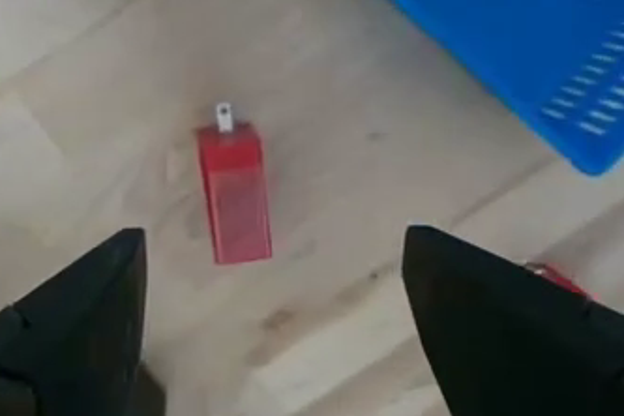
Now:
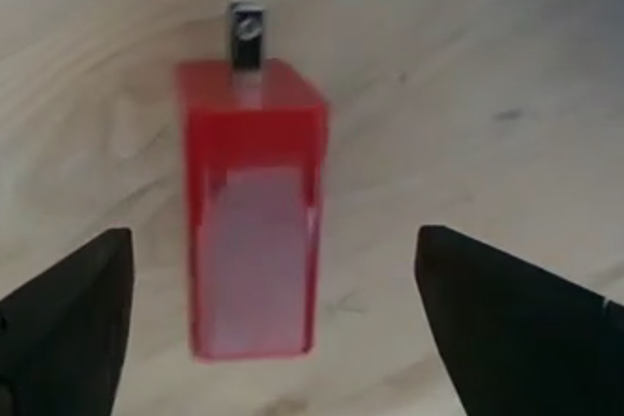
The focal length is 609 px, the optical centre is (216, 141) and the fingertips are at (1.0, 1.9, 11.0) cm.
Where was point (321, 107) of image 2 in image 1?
[258, 141]
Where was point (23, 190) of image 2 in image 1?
[126, 202]
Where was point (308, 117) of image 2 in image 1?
[253, 145]
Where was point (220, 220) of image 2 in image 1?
[220, 190]
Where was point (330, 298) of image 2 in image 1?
[297, 247]
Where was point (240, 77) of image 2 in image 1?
[224, 132]
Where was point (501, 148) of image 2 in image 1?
[372, 151]
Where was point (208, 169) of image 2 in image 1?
[211, 174]
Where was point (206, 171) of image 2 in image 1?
[211, 175]
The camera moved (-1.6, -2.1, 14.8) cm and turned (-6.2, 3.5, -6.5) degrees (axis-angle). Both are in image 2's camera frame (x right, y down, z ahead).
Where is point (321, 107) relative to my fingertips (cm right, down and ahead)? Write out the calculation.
Same point in image 1: (258, 141)
Lens distortion: small
Corrected for the turn = (258, 141) rotated by (6.2, -3.5, 6.5) degrees = (224, 78)
Disparity in x = 224 - 321 = -97 px
Pixels from centre = 224 - 216 = 8 px
Depth = (focal length * move right - pixels from centre * move ahead) / disparity = (609 * (-1.6) - 8 * 14.8) / (-97) = (-974.4 - 118.4) / (-97) = -1092.8 / (-97) = 11.3 cm
Right of the camera = (x - centre x) * depth / focal length = (321 - 216) * 11.3 / 609 = 1.9 cm
Down from the camera = (y - centre y) * depth / focal length = (107 - 141) * 11.3 / 609 = -0.6 cm
From the fingertips = (right, down, depth) - fingertips = (1.9, -0.6, 11.3) - (1.0, 1.9, 11.0) = (0.9, -2.5, 0.3) cm
If I closed now, would that point be between the fingertips? no
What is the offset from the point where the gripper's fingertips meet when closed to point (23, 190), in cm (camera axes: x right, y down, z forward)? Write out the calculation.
Same point in image 1: (126, 202)
Lens distortion: small
Corrected for the turn = (126, 202) rotated by (6.2, -3.5, 6.5) degrees = (85, 124)
Disparity in y = 124 - 190 = -66 px
Pixels from centre = 124 - 141 = -17 px
Depth = (focal length * move down - pixels from centre * move ahead) / disparity = (609 * (-2.1) - (-17) * 14.8) / (-66) = (-1278.9 - (-251.6)) / (-66) = -1027.3 / (-66) = 15.6 cm
Right of the camera = (x - centre x) * depth / focal length = (23 - 216) * 15.6 / 609 = -4.9 cm
Down from the camera = (y - centre y) * depth / focal length = (190 - 141) * 15.6 / 609 = 1.3 cm
From the fingertips = (right, down, depth) - fingertips = (-4.9, 1.3, 15.6) - (1.0, 1.9, 11.0) = (-5.9, -0.6, 4.6) cm
If I closed now, would that point be between the fingertips? no
